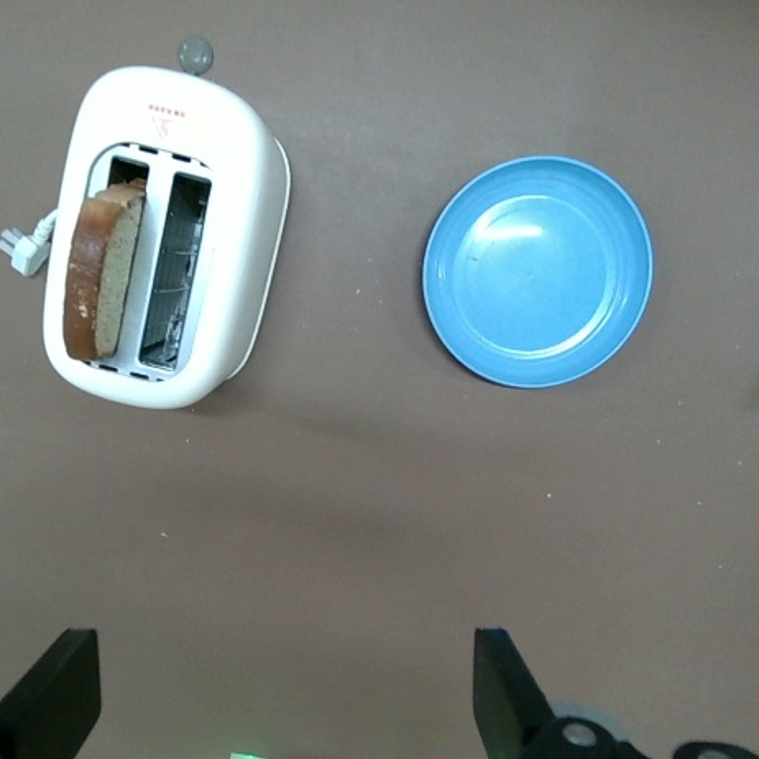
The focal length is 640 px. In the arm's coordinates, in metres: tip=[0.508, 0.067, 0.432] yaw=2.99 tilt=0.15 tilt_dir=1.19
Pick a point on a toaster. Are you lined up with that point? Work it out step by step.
Toaster: pixel (156, 130)
Spot straight below the gripper: (333, 357)
Gap right in the image ≈ -0.104 m
Gap up in the image ≈ 0.174 m
Image right, in the arm's axes = (cos(yaw), sin(yaw)) = (cos(2.99), sin(2.99)) = (-0.989, 0.151)
Image up, in the arm's axes = (-sin(yaw), cos(yaw)) = (-0.151, -0.989)
Move = gap right * image right + gap up * image up = -0.104 * (-0.989, 0.151) + 0.174 * (-0.151, -0.989) = (0.077, -0.188) m
New position = tip + move = (0.508, 0.067) + (0.077, -0.188) = (0.585, -0.121) m
Length of the move = sqrt(0.077^2 + (-0.188)^2) = 0.203 m
Lined up (within 0.02 m)? 0.203 >= 0.02, so no
